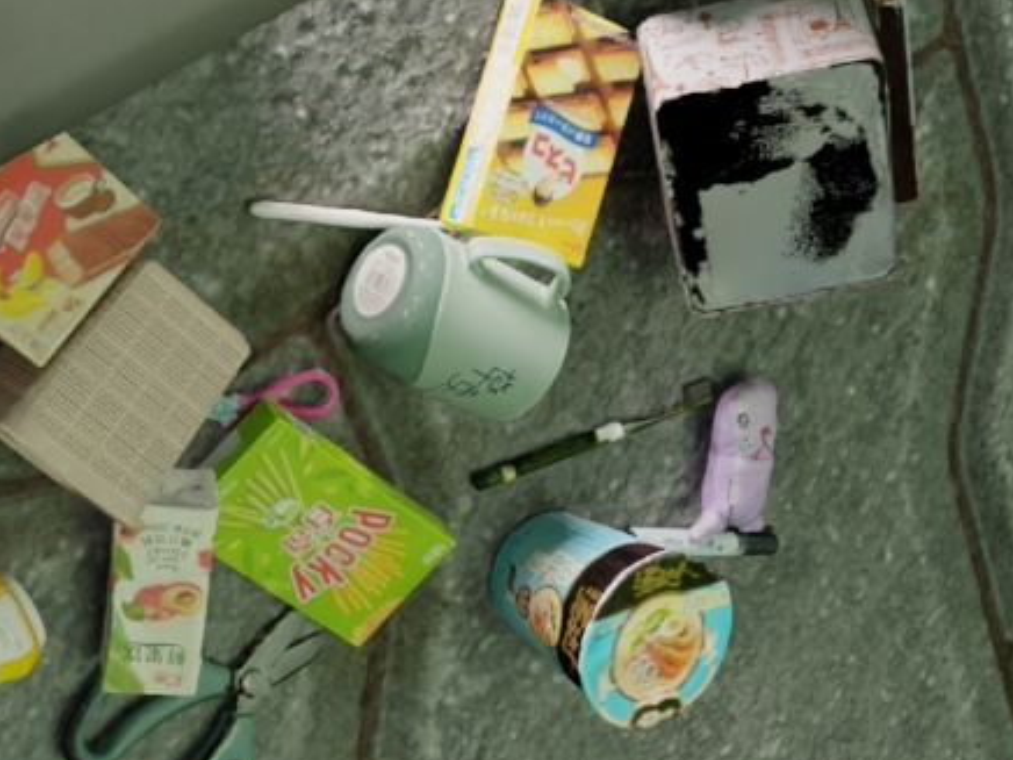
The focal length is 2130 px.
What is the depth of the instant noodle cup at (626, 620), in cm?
127.3
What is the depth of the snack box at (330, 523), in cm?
118.7
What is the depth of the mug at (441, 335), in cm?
116.9
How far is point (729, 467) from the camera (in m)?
1.343
